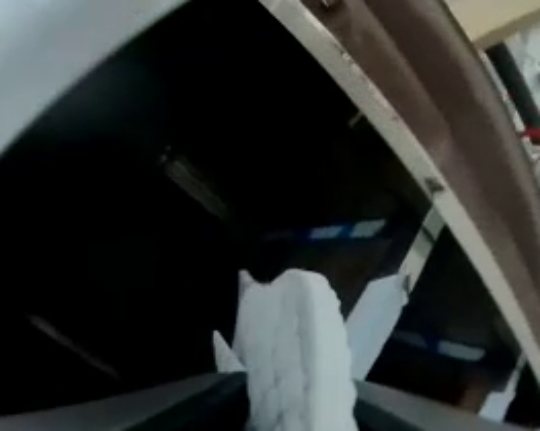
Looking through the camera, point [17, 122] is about 0.11m away.
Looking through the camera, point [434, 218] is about 0.25m away.
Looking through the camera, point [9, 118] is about 0.11m away.
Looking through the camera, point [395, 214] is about 0.28m away.
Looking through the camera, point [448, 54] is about 0.30m away.
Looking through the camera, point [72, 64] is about 0.12m away.
